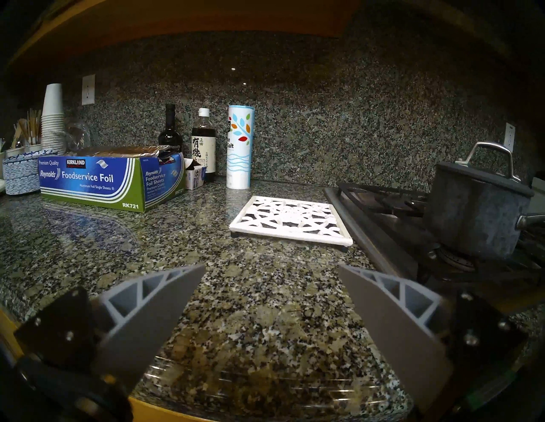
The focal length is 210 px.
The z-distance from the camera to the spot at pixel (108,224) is thirty centimetres.
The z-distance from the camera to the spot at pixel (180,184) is forty-five centimetres.
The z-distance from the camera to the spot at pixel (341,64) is fifty-six centimetres.
